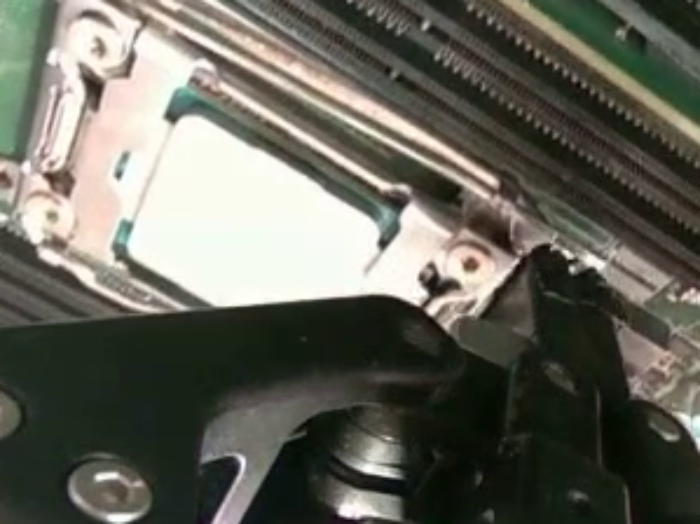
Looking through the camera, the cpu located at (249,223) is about 17 cm away.
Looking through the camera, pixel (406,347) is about 11 cm away.
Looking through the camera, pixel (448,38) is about 14 cm away.
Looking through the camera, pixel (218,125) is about 16 cm away.
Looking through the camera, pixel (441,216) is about 16 cm away.
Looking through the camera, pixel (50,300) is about 22 cm away.
